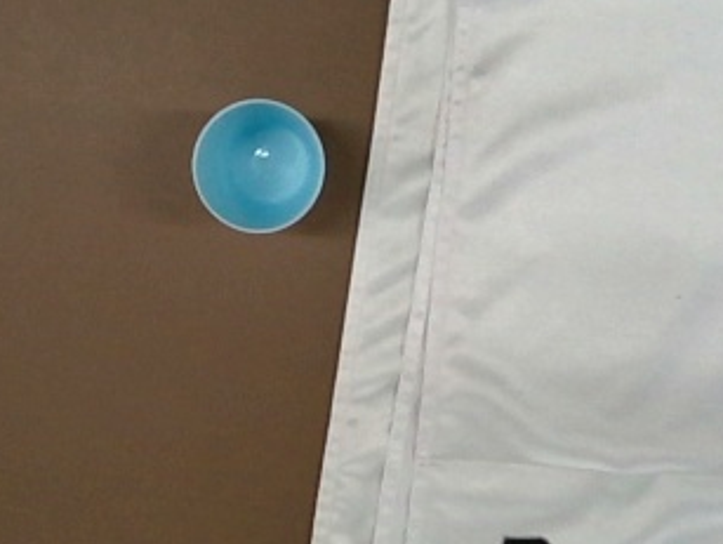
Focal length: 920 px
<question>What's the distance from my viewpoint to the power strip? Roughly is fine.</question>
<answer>No power strip in view, so I can't say.</answer>
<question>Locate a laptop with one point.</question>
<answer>I can't tell, because I don't see any laptop.</answer>
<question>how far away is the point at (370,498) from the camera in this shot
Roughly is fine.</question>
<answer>0.63m, roughly.</answer>
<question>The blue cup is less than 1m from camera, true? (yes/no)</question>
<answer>Yes.</answer>
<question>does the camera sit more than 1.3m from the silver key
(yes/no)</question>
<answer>I don't see any silver key in this image.</answer>
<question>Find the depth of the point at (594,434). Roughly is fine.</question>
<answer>It's about 0.63m away.</answer>
